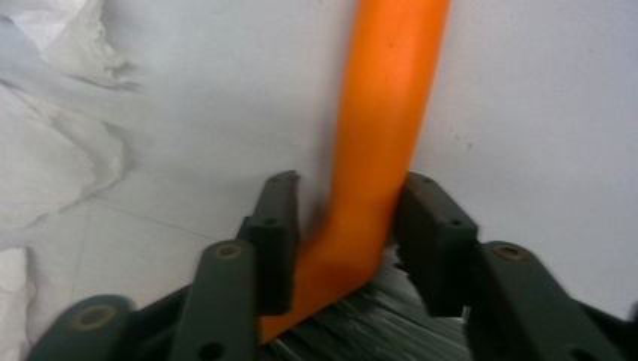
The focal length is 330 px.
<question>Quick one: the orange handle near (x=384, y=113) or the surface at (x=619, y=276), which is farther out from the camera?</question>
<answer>Farther: the surface at (x=619, y=276)</answer>
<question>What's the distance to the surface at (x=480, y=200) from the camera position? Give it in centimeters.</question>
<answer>The surface at (x=480, y=200) sits about 10.7 cm away.</answer>
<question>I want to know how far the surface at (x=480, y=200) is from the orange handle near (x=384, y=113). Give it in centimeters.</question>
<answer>That's roughly 5.4 cm.</answer>
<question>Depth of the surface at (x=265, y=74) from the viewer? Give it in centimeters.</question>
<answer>10.0 cm, roughly.</answer>
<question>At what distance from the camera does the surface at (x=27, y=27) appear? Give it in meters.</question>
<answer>It's roughly 0.095 m from the lens.</answer>
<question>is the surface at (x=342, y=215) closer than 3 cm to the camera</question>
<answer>No.</answer>
